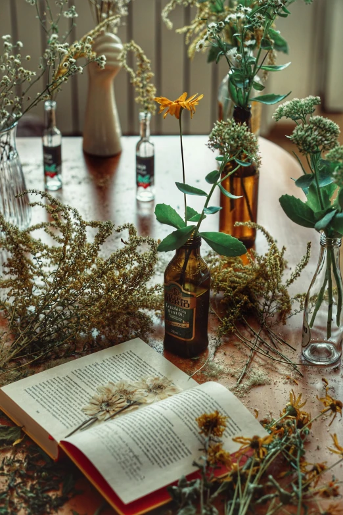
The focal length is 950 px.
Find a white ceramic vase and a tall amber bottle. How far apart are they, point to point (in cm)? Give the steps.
White ceramic vase: pixel (102, 100), depth: about 201.3 cm
Tall amber bottle: pixel (242, 189), depth: about 155.6 cm
Difference in the image plane: about 34.1 cm
Depth difference = 201.3 - 155.6 = 45.7 cm
Total distance = sqrt(difference in the image plane^2 + depth difference^2) = sqrt(34.1^2 + 45.7^2) = 57.0 cm
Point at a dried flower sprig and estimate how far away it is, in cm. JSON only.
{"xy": [256, 298], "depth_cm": 143.5}
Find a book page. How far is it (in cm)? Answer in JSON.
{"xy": [161, 439], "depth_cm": 115.8}
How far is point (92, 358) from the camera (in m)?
1.321
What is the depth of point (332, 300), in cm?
130.3
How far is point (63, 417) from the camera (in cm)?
121.3
